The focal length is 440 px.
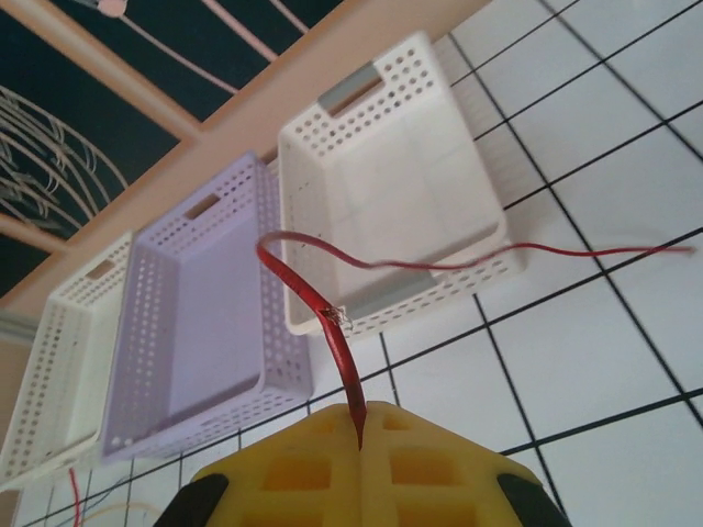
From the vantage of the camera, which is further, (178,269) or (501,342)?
(178,269)

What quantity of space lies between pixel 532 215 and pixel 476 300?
0.09 m

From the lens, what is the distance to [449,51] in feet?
1.81

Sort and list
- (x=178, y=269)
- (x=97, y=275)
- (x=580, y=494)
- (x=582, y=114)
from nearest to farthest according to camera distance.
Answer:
1. (x=580, y=494)
2. (x=582, y=114)
3. (x=178, y=269)
4. (x=97, y=275)

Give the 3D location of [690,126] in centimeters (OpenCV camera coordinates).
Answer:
(27.2, -11.3, 34.4)

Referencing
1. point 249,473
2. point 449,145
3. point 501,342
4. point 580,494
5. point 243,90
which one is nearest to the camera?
point 249,473

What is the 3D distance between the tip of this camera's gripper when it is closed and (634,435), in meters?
0.28

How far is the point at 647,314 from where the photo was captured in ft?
1.01

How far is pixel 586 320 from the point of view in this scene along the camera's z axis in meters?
0.33

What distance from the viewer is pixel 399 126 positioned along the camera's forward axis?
0.54 meters

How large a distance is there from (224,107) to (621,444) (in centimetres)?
59.6

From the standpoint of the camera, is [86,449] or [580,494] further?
[86,449]

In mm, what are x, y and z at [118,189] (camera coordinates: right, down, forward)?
(-372, -126, 687)

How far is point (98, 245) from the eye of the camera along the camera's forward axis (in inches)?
30.38

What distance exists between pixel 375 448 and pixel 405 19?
0.61 meters

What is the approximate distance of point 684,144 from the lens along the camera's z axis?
0.34 meters

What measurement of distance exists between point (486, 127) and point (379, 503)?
0.47m

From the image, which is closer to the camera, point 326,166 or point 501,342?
point 501,342

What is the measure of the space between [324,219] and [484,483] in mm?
485

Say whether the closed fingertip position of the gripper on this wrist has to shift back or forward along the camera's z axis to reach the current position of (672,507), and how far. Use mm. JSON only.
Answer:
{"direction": "forward", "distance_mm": 166}

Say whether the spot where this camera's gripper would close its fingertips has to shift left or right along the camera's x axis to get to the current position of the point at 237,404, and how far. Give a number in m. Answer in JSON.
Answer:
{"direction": "left", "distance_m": 0.104}

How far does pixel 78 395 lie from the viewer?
72.7 centimetres

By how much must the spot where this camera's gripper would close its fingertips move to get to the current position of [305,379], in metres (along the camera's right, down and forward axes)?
(-0.048, 0.080, 0.351)

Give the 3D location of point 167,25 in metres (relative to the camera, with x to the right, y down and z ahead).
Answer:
(-0.221, -0.292, 0.517)

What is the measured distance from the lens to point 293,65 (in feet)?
1.91

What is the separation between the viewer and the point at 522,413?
0.33 meters

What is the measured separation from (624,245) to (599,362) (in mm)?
96
